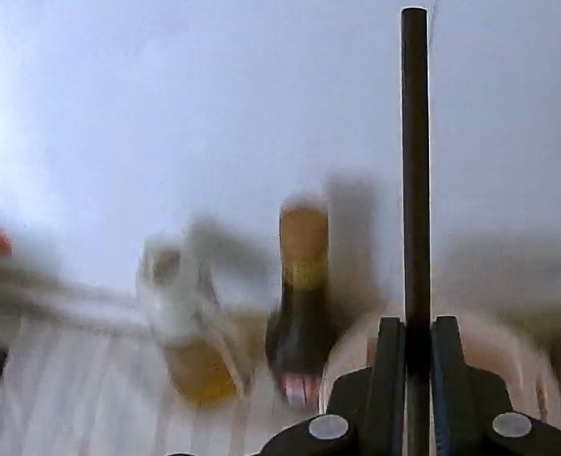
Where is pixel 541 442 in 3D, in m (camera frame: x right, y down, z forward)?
(0.041, 0.037, 0.067)

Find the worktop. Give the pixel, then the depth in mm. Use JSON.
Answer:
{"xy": [91, 426], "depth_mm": 452}

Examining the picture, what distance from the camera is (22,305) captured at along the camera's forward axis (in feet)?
1.785

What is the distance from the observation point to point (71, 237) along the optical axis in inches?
17.71

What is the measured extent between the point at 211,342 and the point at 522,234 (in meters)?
0.275

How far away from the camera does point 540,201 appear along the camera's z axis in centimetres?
32.5

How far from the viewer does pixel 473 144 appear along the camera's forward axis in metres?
0.302

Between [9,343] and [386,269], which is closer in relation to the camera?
[386,269]

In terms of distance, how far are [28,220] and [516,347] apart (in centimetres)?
44.4

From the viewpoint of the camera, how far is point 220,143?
1.113 ft

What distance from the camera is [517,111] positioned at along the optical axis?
277mm

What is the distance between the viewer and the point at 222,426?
0.453 metres

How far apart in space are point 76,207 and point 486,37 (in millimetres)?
359

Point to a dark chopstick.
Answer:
[414,170]

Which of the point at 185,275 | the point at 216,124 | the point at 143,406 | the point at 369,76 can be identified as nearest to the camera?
the point at 369,76

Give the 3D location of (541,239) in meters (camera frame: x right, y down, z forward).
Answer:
(0.207, 0.011, 0.351)

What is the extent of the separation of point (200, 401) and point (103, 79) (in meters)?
0.312

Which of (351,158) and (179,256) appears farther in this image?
(179,256)

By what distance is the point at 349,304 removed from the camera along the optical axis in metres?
0.441
